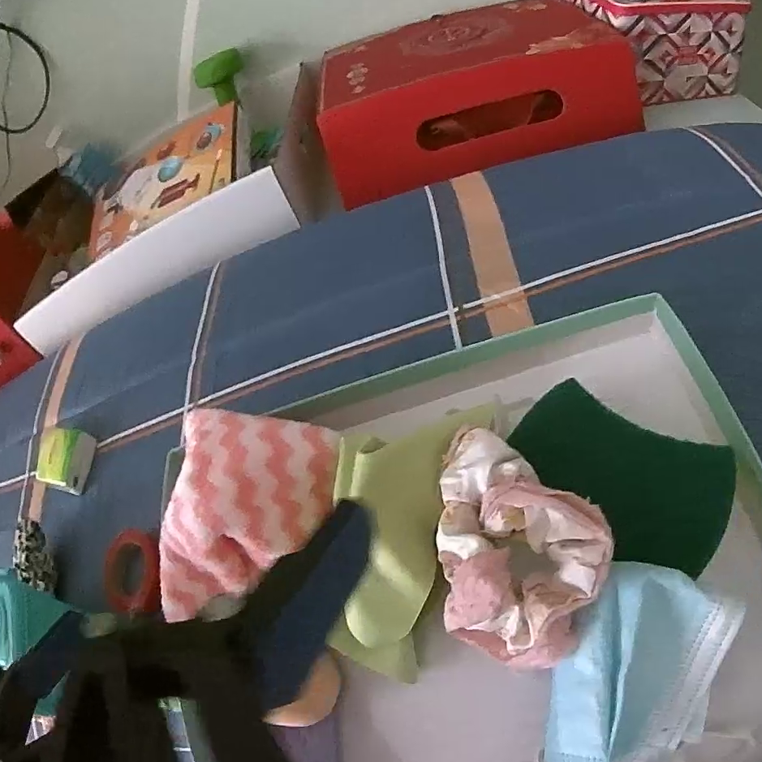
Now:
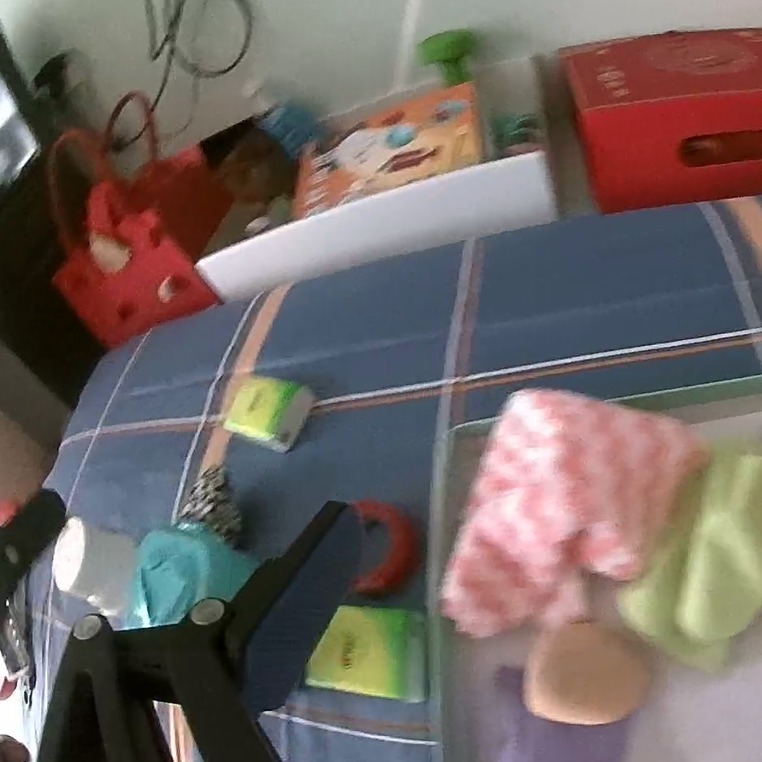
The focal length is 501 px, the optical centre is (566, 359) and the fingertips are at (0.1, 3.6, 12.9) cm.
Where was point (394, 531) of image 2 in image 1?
[147, 555]
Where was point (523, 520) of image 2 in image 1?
[178, 533]
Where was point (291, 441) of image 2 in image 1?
[82, 484]
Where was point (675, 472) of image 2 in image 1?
[307, 476]
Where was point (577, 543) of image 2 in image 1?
[235, 551]
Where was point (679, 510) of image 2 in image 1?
[326, 513]
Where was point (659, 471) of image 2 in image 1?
[286, 476]
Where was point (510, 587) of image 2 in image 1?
[205, 596]
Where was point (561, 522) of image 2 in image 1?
[198, 533]
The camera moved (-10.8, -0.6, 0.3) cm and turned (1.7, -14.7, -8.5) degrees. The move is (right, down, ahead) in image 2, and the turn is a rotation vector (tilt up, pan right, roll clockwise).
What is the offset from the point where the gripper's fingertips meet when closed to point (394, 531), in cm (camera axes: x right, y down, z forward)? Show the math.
Same point in image 1: (147, 555)
Lens distortion: too large to triangulate
Estimated depth ≈ 24.8 cm
Right of the camera ≈ -9.3 cm
Down from the camera ≈ 9.3 cm
Offset = (right, down, depth) - fingertips = (-9.3, 9.3, 24.8) - (0.1, 3.6, 12.9) = (-9.4, 5.7, 11.9) cm
If I closed now, would that point be between the fingertips? no
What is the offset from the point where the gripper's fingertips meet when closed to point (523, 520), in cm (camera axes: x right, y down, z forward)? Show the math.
Same point in image 1: (178, 533)
Lens distortion: too large to triangulate
Estimated depth ≈ 18.0 cm
Right of the camera ≈ -1.6 cm
Down from the camera ≈ 6.0 cm
Offset = (right, down, depth) - fingertips = (-1.6, 6.0, 18.0) - (0.1, 3.6, 12.9) = (-1.7, 2.4, 5.1) cm
If I closed now, would that point be between the fingertips? no
